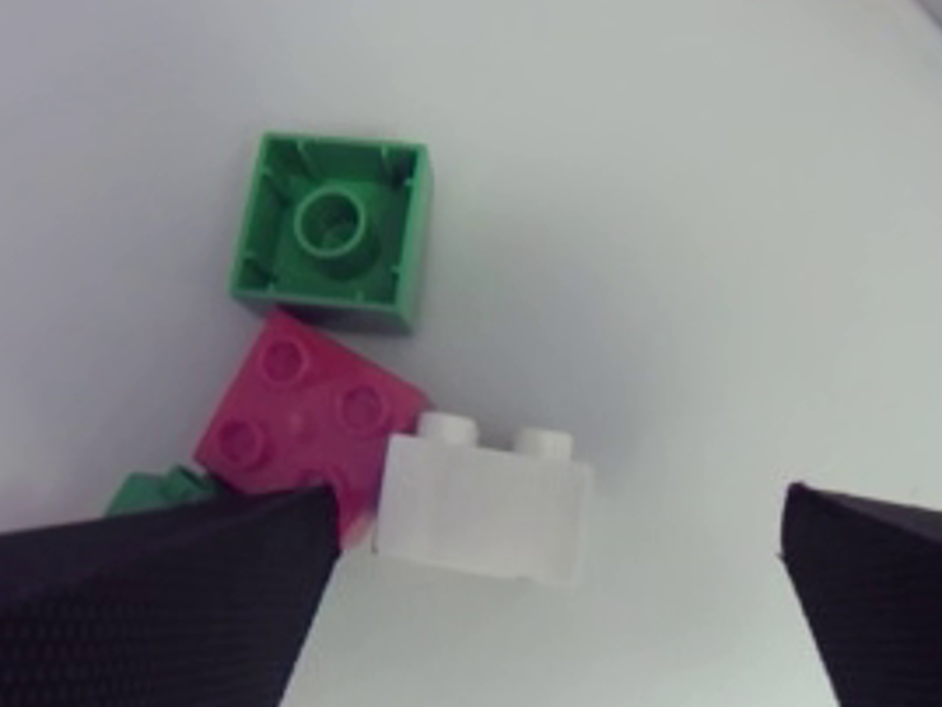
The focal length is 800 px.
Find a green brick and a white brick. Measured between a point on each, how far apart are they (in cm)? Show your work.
Green brick: pixel (334, 229), depth ≈ 14.6 cm
White brick: pixel (481, 498), depth ≈ 11.7 cm
Difference in the image plane ≈ 5.3 cm
Depth difference = 14.6 - 11.7 = 2.9 cm
Straight-line distance = √(difference in the image plane² + depth difference²) = √(5.3² + 2.9²) = 6.0 cm
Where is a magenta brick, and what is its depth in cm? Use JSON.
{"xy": [313, 411], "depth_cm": 13.0}
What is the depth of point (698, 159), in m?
0.169
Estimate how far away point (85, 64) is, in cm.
16.4
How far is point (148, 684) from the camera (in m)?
0.058
